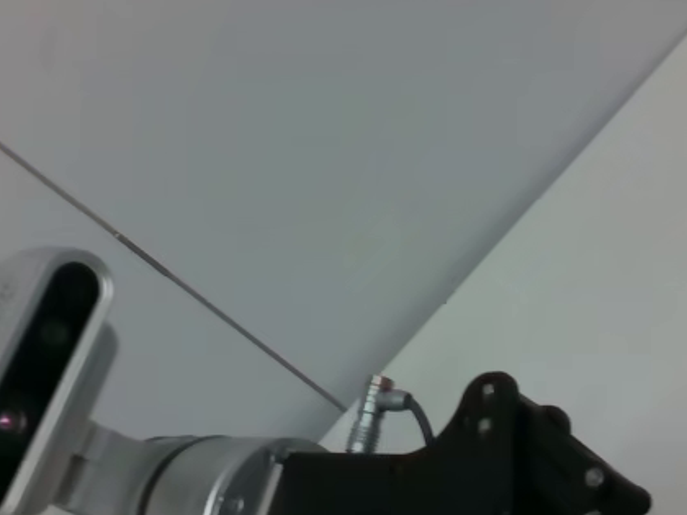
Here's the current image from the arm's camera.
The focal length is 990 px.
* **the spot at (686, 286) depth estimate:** 547 mm
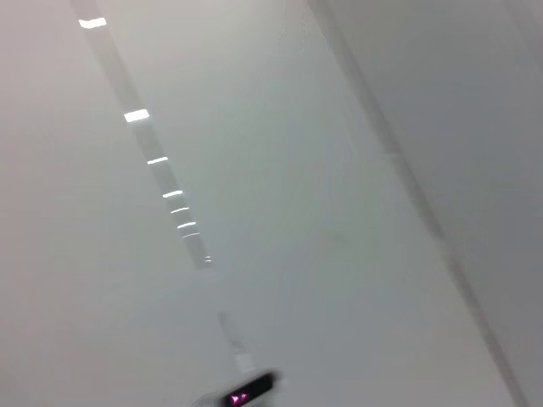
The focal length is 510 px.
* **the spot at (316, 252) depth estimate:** 830 mm
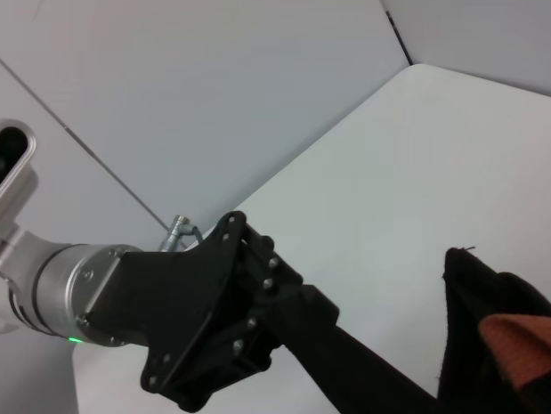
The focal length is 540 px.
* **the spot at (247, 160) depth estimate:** 723 mm
